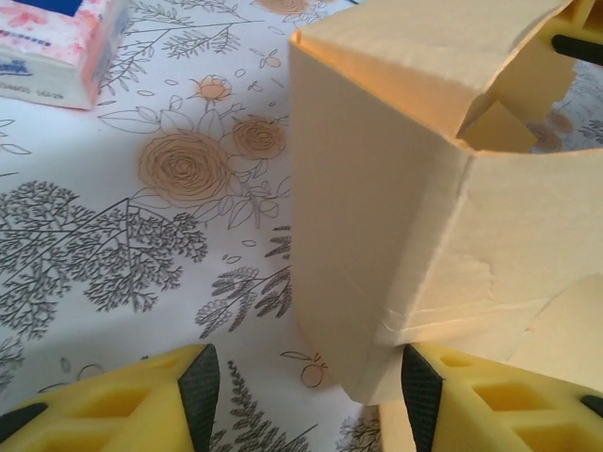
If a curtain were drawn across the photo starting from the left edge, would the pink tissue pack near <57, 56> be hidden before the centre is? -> Yes
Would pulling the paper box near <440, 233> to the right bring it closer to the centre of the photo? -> No
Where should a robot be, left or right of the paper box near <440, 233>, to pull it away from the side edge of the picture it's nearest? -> Left
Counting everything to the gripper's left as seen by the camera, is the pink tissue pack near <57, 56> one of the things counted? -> Yes
